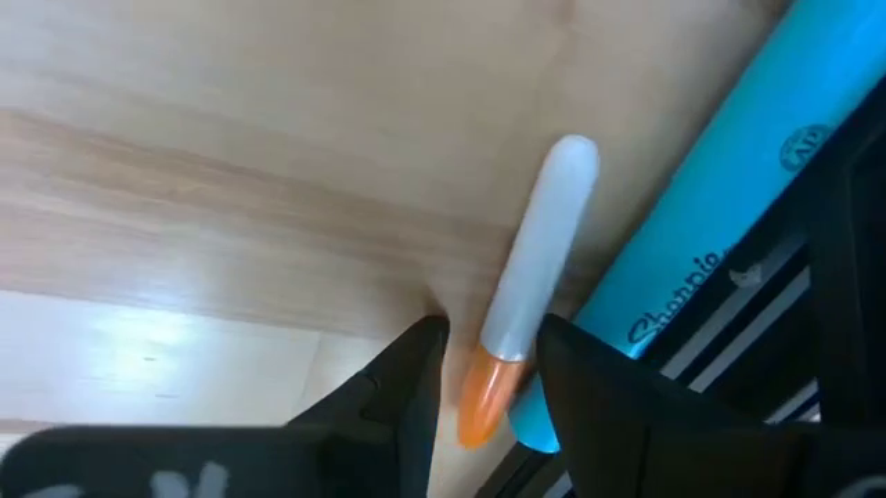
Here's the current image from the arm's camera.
Reading the objects left to right like words in a sentence, does the white-barrelled marker near <533, 282> come before or after the blue marker near <692, 237>? Answer: before
If the white-barrelled marker near <533, 282> were pushed toward the left edge of the photo, would it get horizontally farther from the blue marker near <692, 237>? Answer: yes
